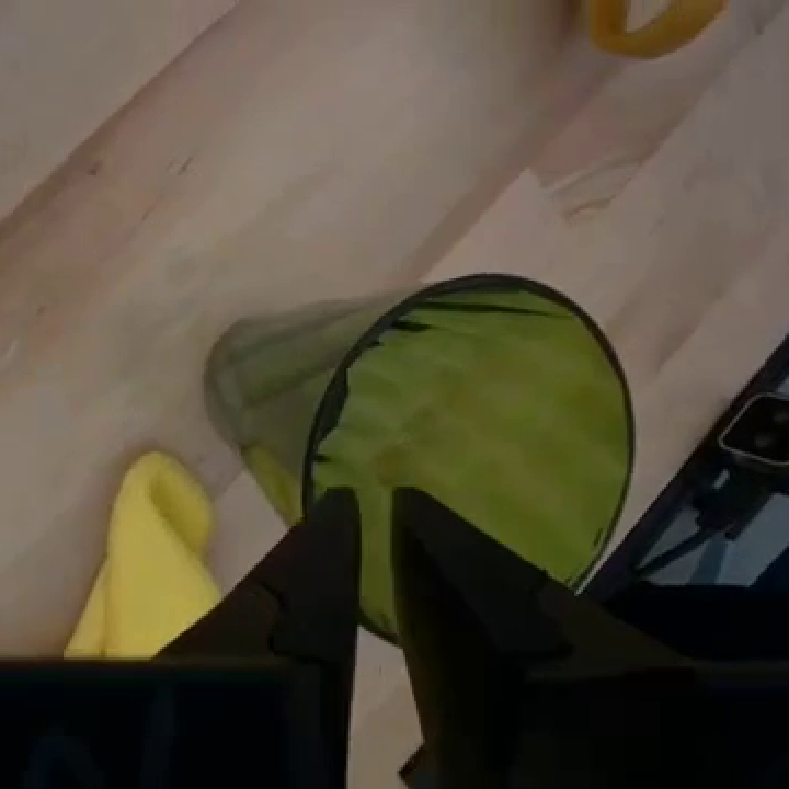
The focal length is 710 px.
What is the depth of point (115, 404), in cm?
29.0
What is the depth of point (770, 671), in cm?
3.5
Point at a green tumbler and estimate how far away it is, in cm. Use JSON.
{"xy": [443, 391], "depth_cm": 21.8}
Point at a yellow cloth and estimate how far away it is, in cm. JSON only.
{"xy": [156, 592], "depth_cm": 27.7}
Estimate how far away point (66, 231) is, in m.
0.273
